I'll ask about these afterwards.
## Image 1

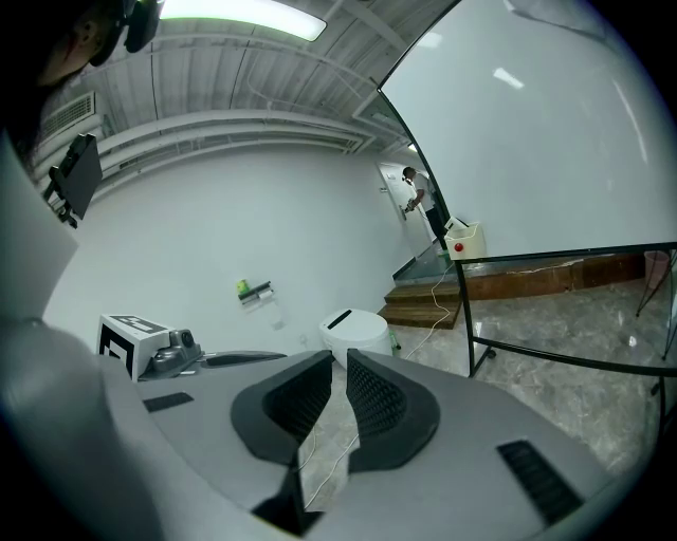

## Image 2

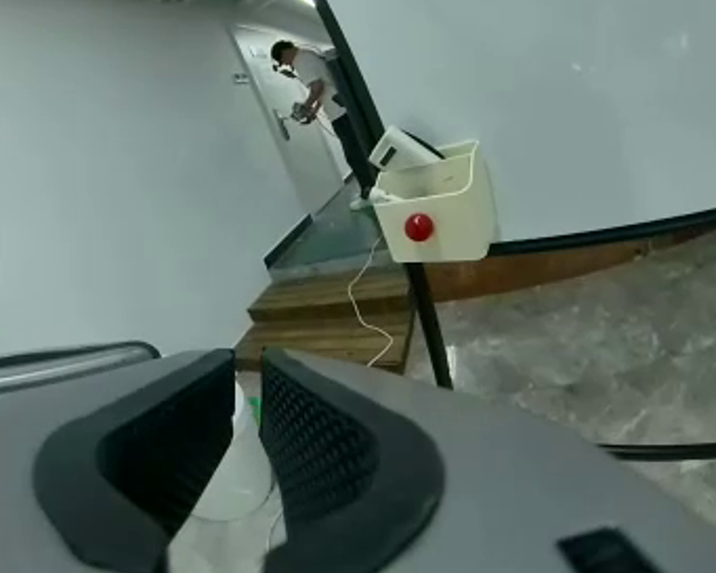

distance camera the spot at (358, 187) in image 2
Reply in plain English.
The camera is separated from the spot at (358, 187) in image 2 by 341 cm.
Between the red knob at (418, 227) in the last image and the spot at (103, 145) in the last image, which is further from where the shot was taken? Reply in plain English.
As for the spot at (103, 145) in the last image and the red knob at (418, 227) in the last image, the farther away is the spot at (103, 145) in the last image.
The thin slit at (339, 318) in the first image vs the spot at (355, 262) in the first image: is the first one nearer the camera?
Yes.
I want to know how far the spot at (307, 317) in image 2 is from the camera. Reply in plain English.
From the lens, the spot at (307, 317) in image 2 is about 187 cm away.
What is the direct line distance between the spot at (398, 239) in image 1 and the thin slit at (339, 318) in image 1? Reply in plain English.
The actual distance between the spot at (398, 239) in image 1 and the thin slit at (339, 318) in image 1 is close to 185 cm.
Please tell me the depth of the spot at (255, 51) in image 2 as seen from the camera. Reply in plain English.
The image puts the spot at (255, 51) in image 2 at a depth of 233 cm.
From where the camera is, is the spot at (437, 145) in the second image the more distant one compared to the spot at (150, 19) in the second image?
No.
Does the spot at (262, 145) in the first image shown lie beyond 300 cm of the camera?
No.
